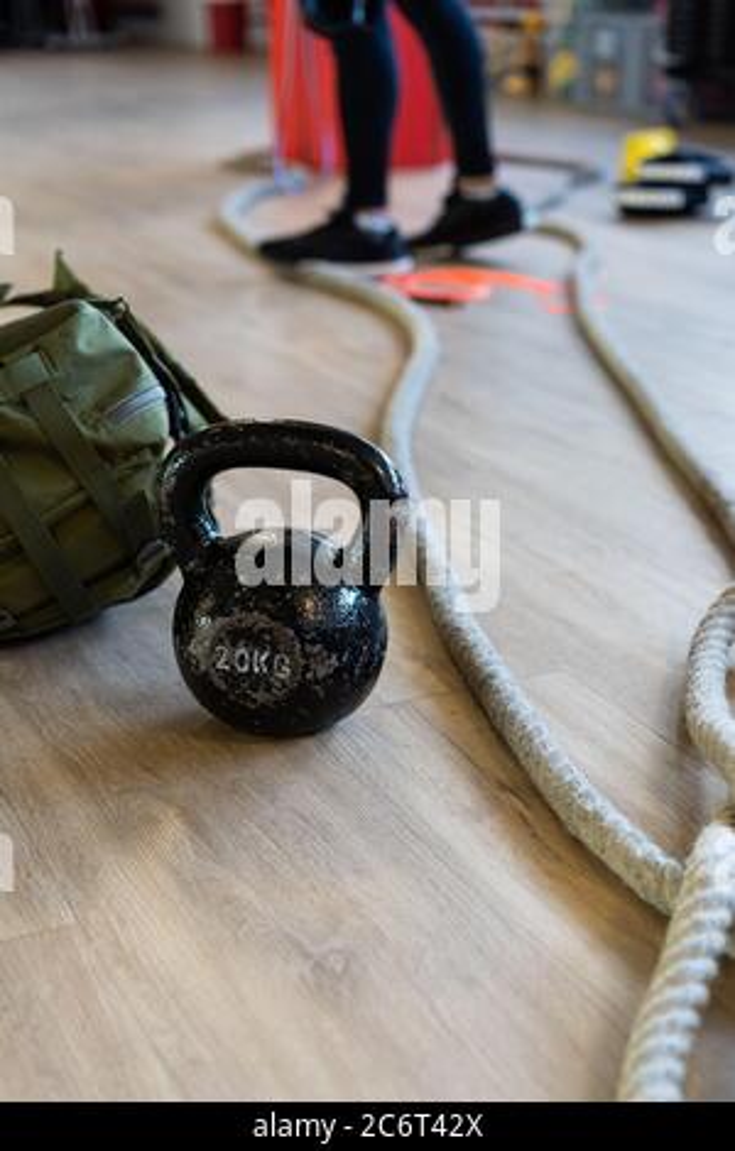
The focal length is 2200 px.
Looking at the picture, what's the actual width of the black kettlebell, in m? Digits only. 0.18
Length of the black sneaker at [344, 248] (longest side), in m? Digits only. 0.24
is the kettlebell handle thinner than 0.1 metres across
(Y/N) N
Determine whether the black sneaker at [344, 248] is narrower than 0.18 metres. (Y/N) Y
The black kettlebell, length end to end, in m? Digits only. 0.28
